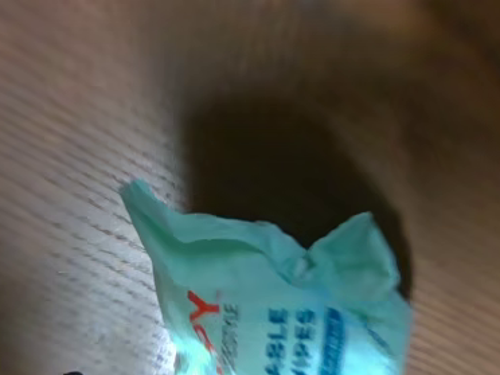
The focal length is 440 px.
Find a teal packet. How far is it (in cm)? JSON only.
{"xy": [289, 316], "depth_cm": 10.2}
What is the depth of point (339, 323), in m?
0.106
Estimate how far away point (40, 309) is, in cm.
13.7
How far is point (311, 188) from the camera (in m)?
0.126
